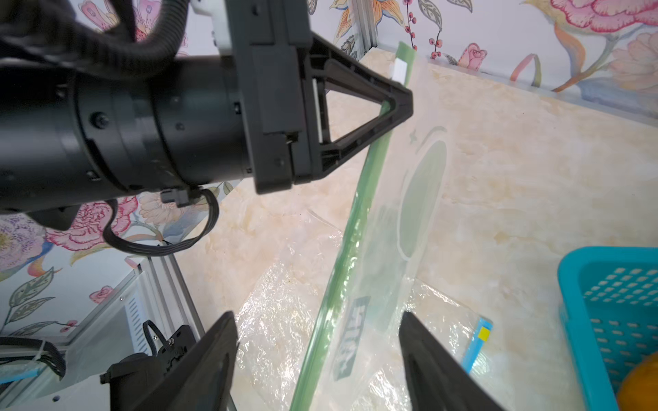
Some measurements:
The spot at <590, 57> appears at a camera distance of 14.0 in.
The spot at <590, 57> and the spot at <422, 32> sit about 11.4 in from each other.
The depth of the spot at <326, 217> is 17.5 in.
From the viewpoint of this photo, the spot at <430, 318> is 12.6 in away.
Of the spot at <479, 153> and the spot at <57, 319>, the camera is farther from the spot at <57, 319>.
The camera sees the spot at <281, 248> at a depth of 17.6 in.
